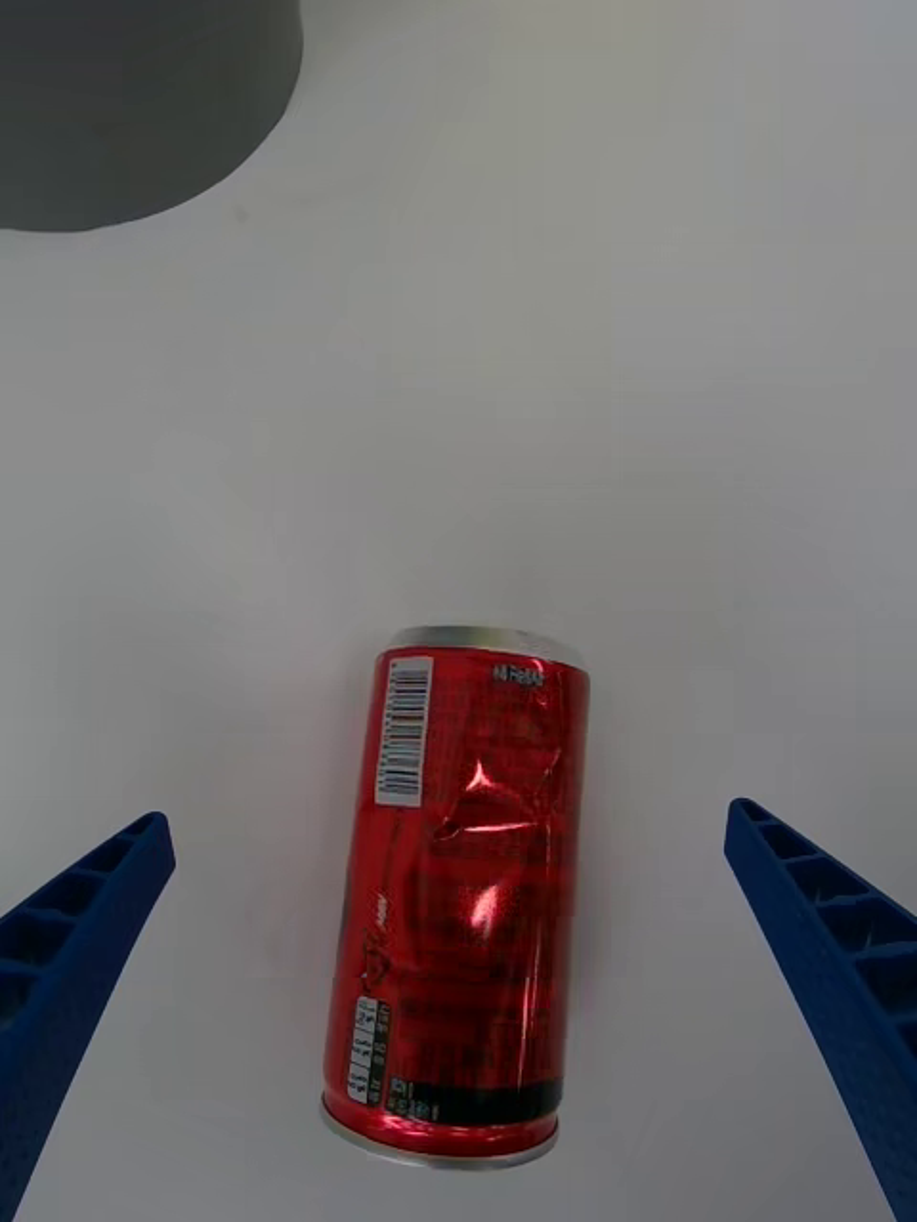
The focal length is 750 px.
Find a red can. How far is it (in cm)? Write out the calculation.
Location: (449, 999)
Opposite edges: (437, 1162), (473, 629)
Size in the image = √((473 − 437)² + (1162 − 629)²) = 534 px
Actual size ≈ 10.4 cm
Depth = focal length × actual size ÷ size in the image = 750 × 10.4 ÷ 534 = 14.6 cm
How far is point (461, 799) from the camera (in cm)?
15.7
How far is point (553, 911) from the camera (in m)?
0.157
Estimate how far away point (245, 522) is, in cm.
22.2
